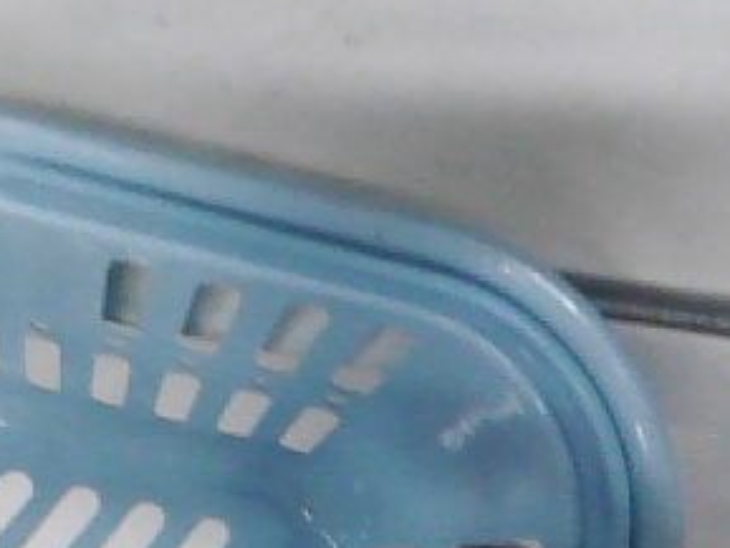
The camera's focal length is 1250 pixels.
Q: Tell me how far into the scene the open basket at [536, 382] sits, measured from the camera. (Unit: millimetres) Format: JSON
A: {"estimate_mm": 172}
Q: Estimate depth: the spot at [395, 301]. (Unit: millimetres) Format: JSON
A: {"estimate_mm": 170}
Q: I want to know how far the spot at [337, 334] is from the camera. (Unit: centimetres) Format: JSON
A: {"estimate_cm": 18.0}
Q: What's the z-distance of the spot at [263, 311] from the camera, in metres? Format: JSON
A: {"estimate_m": 0.180}
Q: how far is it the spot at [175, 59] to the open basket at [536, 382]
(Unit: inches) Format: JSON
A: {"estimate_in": 5.7}
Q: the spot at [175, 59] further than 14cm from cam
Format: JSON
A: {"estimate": true}
